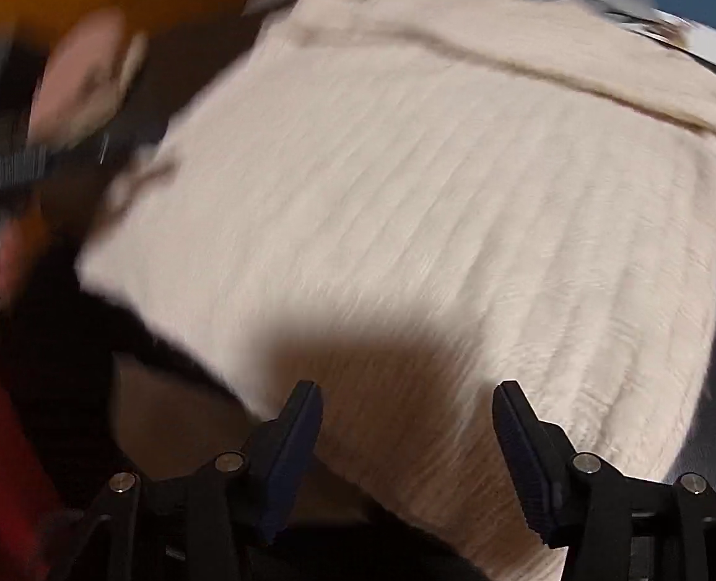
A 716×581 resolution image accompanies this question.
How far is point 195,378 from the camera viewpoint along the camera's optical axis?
0.171 metres

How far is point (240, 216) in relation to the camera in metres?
0.207

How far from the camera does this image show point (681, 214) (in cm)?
15.2

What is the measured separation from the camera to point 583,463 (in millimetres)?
66

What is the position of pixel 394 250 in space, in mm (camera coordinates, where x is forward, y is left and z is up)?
(172, -17, 18)

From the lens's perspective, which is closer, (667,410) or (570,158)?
(667,410)

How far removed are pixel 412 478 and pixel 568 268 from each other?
11.1 centimetres

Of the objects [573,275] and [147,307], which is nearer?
[573,275]

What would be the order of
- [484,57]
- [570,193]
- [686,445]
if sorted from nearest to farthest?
1. [686,445]
2. [570,193]
3. [484,57]

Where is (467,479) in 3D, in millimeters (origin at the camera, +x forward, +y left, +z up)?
(120, -37, -68)

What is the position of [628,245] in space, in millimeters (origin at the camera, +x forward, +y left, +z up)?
(150, -130, 22)

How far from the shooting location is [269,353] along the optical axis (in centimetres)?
16.4

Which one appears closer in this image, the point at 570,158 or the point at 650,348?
the point at 650,348

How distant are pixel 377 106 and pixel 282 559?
0.258m

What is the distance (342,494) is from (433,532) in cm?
3.7

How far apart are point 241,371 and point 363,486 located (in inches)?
2.87

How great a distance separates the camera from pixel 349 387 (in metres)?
0.150

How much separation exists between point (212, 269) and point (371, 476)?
13.1cm

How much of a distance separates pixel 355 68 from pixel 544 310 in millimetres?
235

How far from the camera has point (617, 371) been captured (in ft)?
0.411

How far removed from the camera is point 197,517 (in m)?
0.059

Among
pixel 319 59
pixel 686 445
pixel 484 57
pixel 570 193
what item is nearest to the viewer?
pixel 686 445

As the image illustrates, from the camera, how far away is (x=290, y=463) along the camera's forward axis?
83mm
